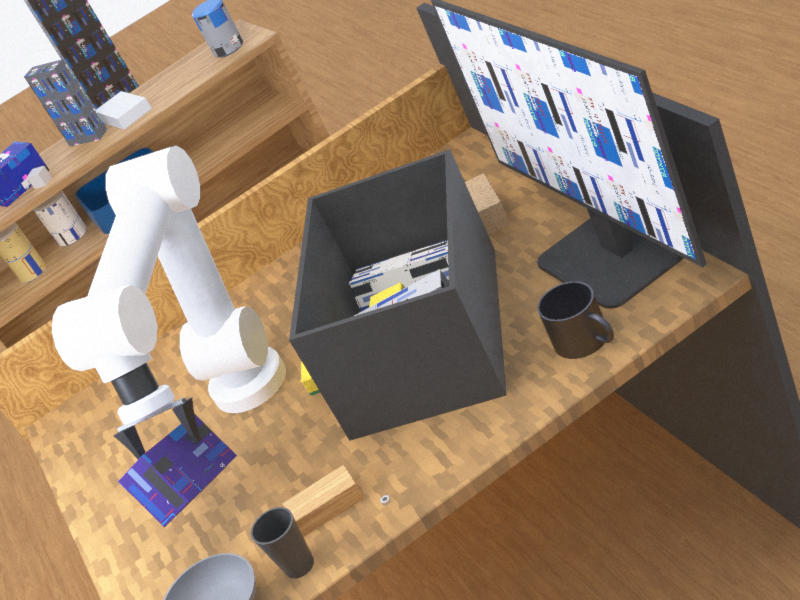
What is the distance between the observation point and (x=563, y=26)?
4183 mm

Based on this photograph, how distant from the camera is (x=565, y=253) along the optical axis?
2046mm

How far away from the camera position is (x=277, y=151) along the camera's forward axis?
3.022m

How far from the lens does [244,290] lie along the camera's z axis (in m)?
2.376

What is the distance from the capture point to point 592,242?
6.693 ft

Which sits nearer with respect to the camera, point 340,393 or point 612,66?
point 612,66

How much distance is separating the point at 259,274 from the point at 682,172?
912 millimetres

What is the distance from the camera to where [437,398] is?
6.097 ft

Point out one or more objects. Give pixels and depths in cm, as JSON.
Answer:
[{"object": "cup", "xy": [283, 542], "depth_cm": 168.1}, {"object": "monitor", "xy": [580, 149], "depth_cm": 183.4}]

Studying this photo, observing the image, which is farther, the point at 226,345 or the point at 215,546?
the point at 226,345

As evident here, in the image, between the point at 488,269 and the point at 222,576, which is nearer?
the point at 222,576

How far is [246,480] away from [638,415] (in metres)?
1.054

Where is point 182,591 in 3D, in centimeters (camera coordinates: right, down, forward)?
(-31.4, 42.1, 176.9)

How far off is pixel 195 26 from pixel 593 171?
13.422 feet

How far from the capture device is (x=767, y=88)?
11.224ft

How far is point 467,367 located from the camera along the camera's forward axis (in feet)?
5.968

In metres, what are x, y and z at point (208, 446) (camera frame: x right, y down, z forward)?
(-0.292, 0.223, 1.863)

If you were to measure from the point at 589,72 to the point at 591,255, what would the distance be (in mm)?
430
